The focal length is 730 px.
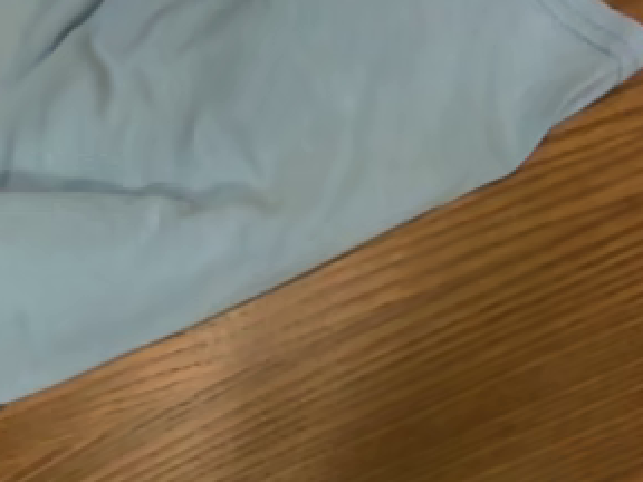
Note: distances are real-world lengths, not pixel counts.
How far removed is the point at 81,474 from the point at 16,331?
6.6 centimetres

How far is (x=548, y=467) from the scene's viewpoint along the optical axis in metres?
0.291

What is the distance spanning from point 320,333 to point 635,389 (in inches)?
4.65

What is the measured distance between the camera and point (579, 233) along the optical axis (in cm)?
29.9

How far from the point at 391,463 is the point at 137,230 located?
0.453 ft

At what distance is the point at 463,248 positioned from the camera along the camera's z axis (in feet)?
0.977

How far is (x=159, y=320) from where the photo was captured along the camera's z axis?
292 millimetres

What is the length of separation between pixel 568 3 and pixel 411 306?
13.3 centimetres

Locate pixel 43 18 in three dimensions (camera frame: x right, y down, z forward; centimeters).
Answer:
(-12.1, -9.8, 30.3)

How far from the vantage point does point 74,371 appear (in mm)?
290

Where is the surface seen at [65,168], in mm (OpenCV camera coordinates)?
(-109, -31, 298)

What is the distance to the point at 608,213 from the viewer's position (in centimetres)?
30.0

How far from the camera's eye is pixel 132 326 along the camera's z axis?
29.2 centimetres

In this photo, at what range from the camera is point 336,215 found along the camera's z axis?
29.7cm

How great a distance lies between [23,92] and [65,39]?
1.17 inches

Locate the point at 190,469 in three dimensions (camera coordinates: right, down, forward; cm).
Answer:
(-5.3, 9.3, 28.7)

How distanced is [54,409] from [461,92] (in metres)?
0.210

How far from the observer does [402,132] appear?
0.987 feet
